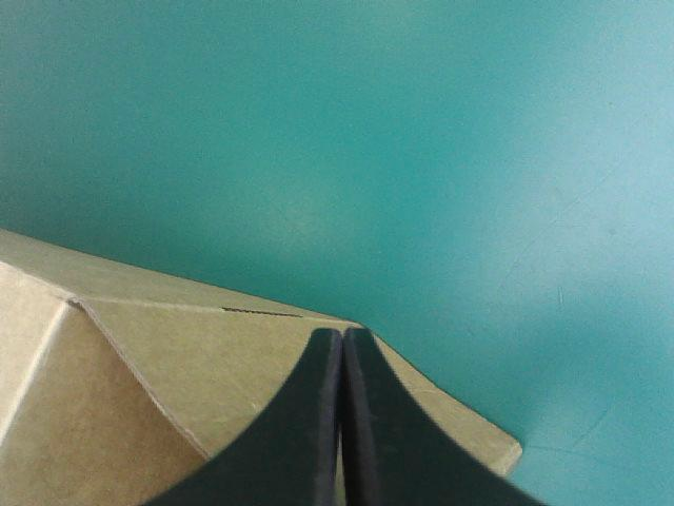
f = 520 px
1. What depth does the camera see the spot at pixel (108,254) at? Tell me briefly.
About 15.4 inches from the camera.
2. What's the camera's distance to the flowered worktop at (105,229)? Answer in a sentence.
I can't spot any flowered worktop.
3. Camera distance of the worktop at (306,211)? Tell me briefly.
Maybe 12.4 inches.
